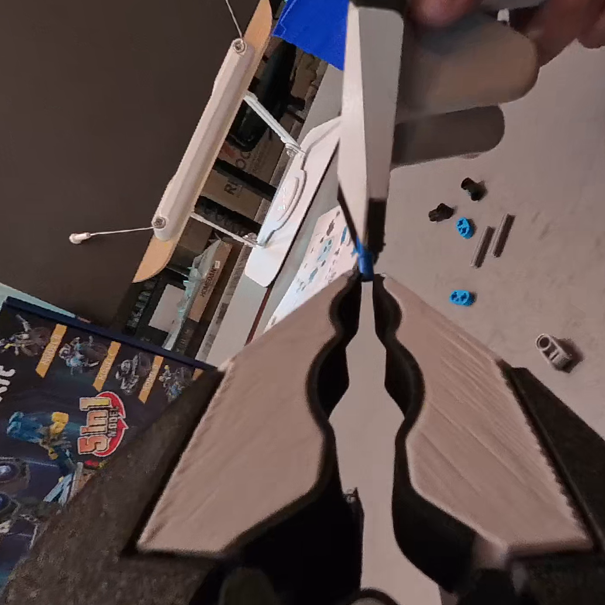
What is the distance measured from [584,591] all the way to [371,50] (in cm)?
13.3

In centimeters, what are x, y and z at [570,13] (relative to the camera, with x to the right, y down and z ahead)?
(9.5, -10.1, 15.7)

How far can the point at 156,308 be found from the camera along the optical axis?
15.169 feet

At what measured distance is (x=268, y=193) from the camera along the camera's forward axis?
89.30 inches

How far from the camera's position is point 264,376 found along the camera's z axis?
0.312 ft

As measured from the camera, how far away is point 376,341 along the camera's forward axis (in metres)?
0.305

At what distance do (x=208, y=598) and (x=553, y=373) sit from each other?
0.523 feet

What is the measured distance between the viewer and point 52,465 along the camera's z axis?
46.7 cm

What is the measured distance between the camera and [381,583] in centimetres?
21.4

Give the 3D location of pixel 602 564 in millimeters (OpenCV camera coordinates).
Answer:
(39, 34, 55)

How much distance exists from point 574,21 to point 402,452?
170 mm

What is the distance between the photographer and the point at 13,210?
0.523 m

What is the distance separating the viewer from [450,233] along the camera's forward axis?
0.908 ft

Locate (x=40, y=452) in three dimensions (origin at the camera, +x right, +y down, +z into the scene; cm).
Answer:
(-23.0, 13.8, 46.2)

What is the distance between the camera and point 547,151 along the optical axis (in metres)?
0.227
